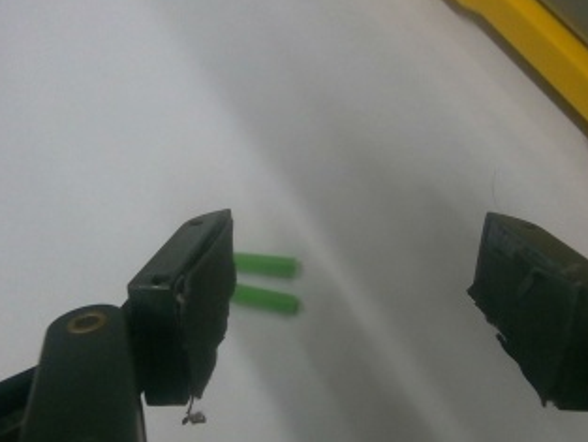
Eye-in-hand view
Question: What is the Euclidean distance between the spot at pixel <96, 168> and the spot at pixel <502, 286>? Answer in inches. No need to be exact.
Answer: about 6 in

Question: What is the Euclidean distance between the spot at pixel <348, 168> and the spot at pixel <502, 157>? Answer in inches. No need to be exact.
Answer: about 3 in

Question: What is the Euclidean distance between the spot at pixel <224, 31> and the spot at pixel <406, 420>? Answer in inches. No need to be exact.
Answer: about 7 in

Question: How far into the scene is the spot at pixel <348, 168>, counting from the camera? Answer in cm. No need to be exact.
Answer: about 17 cm

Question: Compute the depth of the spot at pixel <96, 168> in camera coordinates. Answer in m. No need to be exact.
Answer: about 0.17 m

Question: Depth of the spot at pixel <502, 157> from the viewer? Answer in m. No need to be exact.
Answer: about 0.17 m

